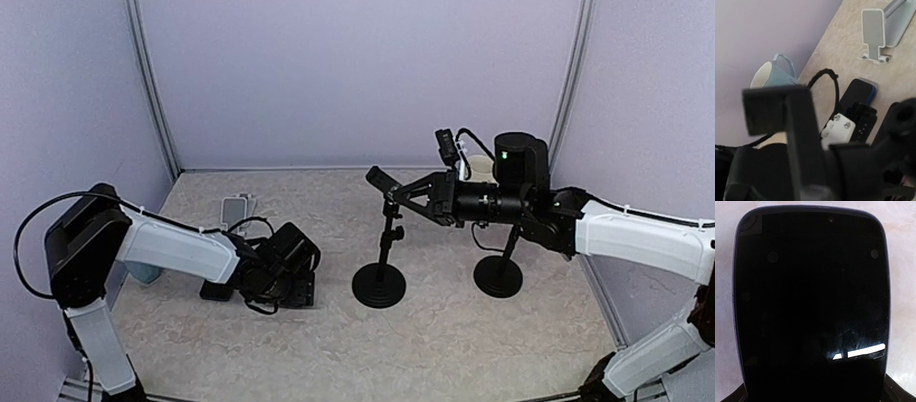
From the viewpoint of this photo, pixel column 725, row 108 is 746 mm away.
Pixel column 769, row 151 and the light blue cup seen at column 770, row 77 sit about 375 mm from each other.
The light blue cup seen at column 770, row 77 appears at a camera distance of 616 mm.
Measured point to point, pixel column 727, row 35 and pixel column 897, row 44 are 408 mm apart.
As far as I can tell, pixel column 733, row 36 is 714 mm from the camera.
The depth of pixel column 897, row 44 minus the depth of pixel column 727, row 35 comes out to -175 mm.
